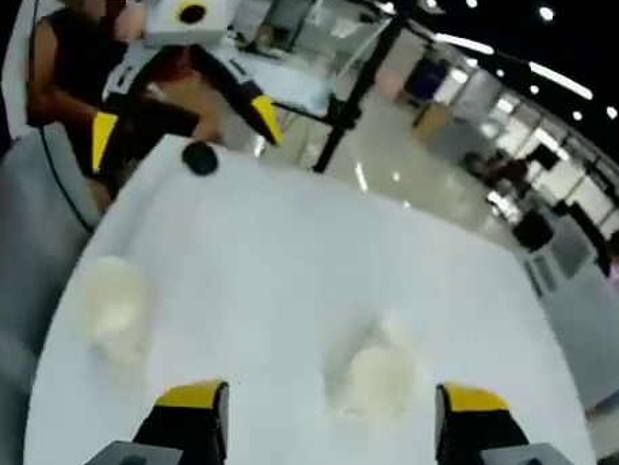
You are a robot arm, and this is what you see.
1. The tripod pole at (370,75) — depth? In centimeters, please. Leave out the unit.
62.7
2. So which is further, the single cup at (111,302) or pixel (402,343)?
pixel (402,343)
3. is pixel (405,170) further away than 200 centimeters from cam
Reply YES or NO.
YES.
4. Report the depth value at pixel (416,106). In centimeters, please. Leave out the unit.
527.6
5. Can you see whether pixel (337,418) or pixel (138,237) is farther from the camera?
pixel (138,237)
6. how far away is pixel (197,279) from the camera in this shot
In centimeters, please. Leave out the unit.
35.6
